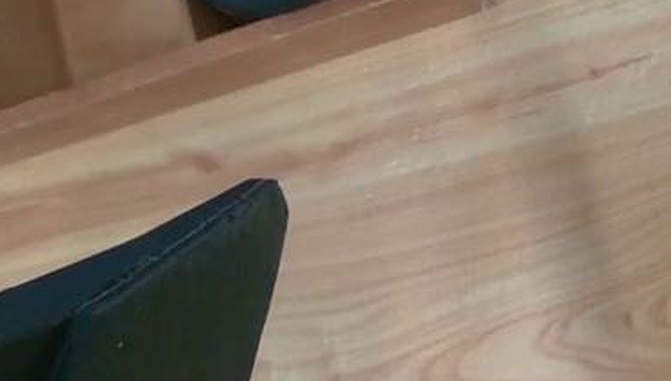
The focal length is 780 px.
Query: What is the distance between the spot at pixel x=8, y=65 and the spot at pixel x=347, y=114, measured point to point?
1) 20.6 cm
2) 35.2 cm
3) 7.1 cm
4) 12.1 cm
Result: 4
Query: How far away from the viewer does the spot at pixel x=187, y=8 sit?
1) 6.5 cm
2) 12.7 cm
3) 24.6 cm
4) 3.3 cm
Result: 3
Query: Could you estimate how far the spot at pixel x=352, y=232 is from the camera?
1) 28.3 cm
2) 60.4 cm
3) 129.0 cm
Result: 1
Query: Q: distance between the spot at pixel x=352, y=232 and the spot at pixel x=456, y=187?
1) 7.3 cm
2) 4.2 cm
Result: 2
